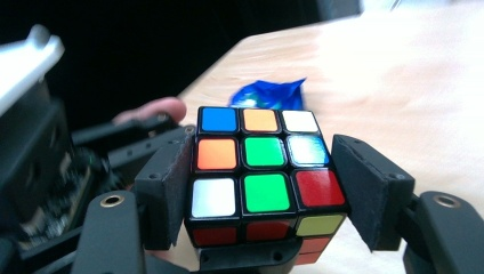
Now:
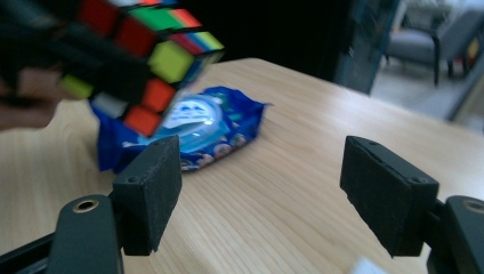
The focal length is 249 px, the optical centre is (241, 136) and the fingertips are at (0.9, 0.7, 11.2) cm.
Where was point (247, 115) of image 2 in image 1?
[288, 102]
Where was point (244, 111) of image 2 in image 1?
[282, 98]
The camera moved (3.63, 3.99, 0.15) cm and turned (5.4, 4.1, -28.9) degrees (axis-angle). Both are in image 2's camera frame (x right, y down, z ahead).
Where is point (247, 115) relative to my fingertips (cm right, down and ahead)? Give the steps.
Match in image 1: (288, 102)
Lens distortion: small
Corrected for the turn = (288, 102) rotated by (-5.4, -4.1, 28.9) degrees = (275, 147)
Shift in y = 147 − 115 = 32 px
Pixels from centre = 147 − 136 = 11 px
Depth = (focal length × move down − pixels from centre × move ahead) / shift = (249 × 3.99 − 11 × 0.15) / 32 = (993.51 − 1.65) / 32 = 991.86 / 32 = 31.0 cm
Right of the camera = (x − centre x) × depth / focal length = (247 − 241) × 31.0 / 249 = 0.7 cm
Down from the camera = (y − centre y) × depth / focal length = (115 − 136) × 31.0 / 249 = -2.6 cm
From the fingertips = (right, down, depth) − fingertips = (0.7, -2.6, 31.0) − (0.9, 0.7, 11.2) = (-0.2, -3.3, 19.8) cm
Between the fingers? no
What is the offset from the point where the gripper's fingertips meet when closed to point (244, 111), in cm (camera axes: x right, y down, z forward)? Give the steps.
Match in image 1: (282, 98)
Lens distortion: small
Corrected for the turn = (282, 98) rotated by (-5.4, -4.1, 28.9) degrees = (272, 141)
Shift in y = 141 − 111 = 30 px
Pixels from centre = 141 − 136 = 5 px
Depth = (focal length × move down − pixels from centre × move ahead) / shift = (249 × 3.99 − 5 × 0.15) / 30 = (993.51 − 0.75) / 30 = 992.76 / 30 = 33.1 cm
Right of the camera = (x − centre x) × depth / focal length = (244 − 241) × 33.1 / 249 = 0.4 cm
Down from the camera = (y − centre y) × depth / focal length = (111 − 136) × 33.1 / 249 = -3.3 cm
From the fingertips = (right, down, depth) − fingertips = (0.4, -3.3, 33.1) − (0.9, 0.7, 11.2) = (-0.5, -4.0, 21.9) cm
Between the fingers? no
